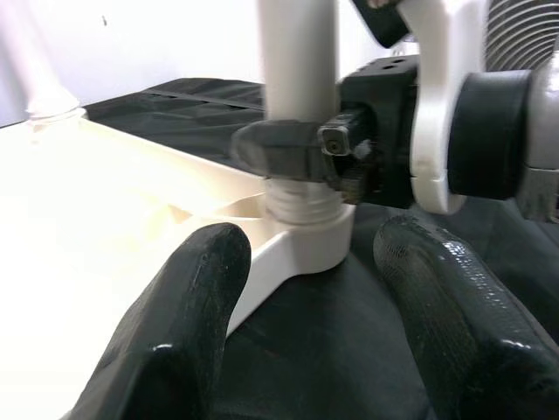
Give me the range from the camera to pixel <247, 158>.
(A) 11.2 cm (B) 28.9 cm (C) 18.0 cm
C
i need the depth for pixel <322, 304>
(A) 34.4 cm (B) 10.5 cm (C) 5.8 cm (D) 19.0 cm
D
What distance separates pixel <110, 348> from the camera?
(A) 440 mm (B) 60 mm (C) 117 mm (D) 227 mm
B
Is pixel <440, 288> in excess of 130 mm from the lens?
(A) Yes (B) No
B
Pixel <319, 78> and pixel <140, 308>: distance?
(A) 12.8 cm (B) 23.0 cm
A
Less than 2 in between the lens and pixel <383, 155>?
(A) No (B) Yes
A
